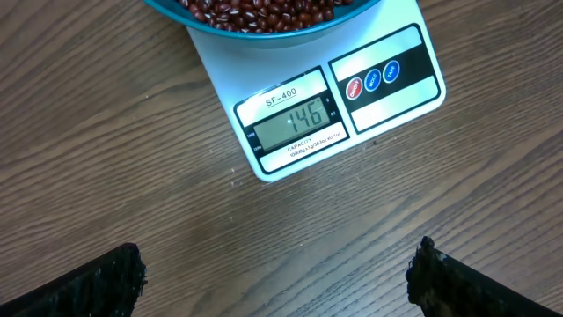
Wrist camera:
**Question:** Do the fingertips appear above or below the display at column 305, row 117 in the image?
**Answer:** The fingertips appear below the display at column 305, row 117 in the image.

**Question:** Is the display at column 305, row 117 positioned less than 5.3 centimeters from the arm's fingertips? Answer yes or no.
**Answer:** No.

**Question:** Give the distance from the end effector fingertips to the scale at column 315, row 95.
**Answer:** The gap from the gripper tips to the scale is around 13.6 centimeters.

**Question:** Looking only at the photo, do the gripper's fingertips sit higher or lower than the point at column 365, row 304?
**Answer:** The gripper's fingertips are higher in the photo.

